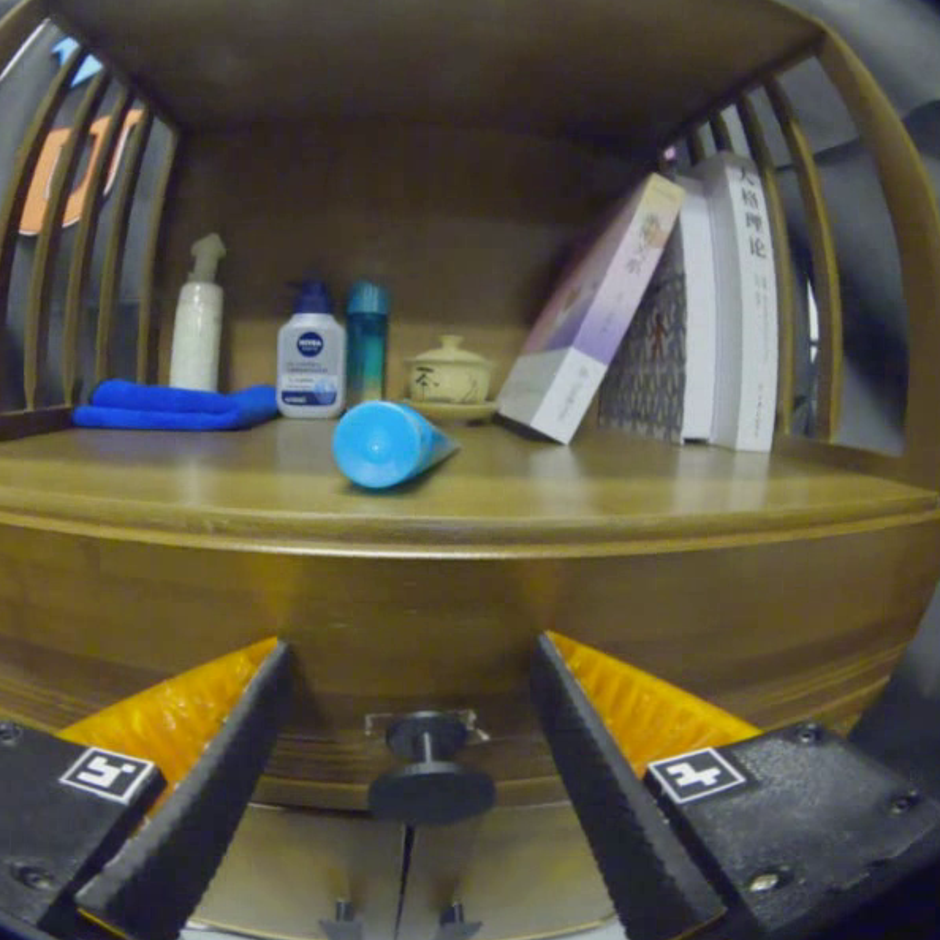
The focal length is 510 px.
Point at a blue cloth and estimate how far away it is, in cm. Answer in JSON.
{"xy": [125, 404], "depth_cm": 32.9}
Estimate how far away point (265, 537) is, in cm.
14.0
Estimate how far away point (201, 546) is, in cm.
13.3
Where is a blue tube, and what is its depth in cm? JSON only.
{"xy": [393, 443], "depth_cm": 16.9}
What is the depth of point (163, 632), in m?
0.14
